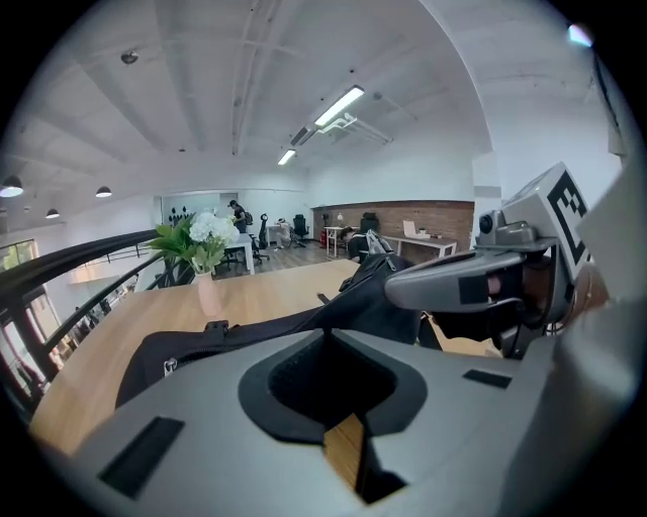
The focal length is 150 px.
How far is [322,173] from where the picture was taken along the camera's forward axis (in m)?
4.802

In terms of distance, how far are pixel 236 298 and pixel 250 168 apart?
5.934 meters

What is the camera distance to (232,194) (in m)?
4.723

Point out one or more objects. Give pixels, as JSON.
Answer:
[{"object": "bag", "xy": [252, 333]}]

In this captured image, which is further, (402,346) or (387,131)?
(387,131)

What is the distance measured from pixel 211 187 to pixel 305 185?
3.497m

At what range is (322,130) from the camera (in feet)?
8.207

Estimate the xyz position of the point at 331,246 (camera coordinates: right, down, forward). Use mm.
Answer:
(206, -299, 4338)

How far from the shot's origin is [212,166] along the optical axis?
4.122 meters

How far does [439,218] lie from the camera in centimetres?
229.9

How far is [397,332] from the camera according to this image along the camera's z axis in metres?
0.200

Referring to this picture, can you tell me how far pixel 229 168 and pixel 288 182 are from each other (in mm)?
2213

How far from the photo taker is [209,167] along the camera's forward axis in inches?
160.61

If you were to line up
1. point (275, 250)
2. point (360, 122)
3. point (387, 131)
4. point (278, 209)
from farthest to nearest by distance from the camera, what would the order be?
1. point (278, 209)
2. point (275, 250)
3. point (387, 131)
4. point (360, 122)

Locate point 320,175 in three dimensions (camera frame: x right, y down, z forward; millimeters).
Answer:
(-100, -2851, 4907)

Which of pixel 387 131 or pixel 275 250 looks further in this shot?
pixel 275 250

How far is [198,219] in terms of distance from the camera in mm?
292

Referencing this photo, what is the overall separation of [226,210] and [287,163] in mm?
2823
